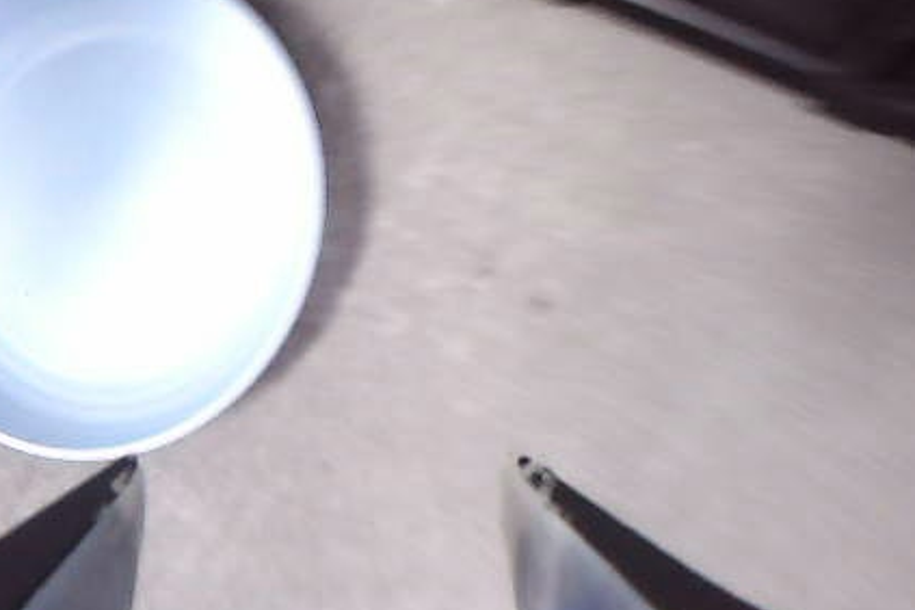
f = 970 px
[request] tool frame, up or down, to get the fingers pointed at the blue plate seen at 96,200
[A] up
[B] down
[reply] B
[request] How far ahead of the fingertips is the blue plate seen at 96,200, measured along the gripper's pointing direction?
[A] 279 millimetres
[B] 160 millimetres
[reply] A
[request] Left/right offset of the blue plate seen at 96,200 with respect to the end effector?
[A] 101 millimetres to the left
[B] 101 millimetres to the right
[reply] A
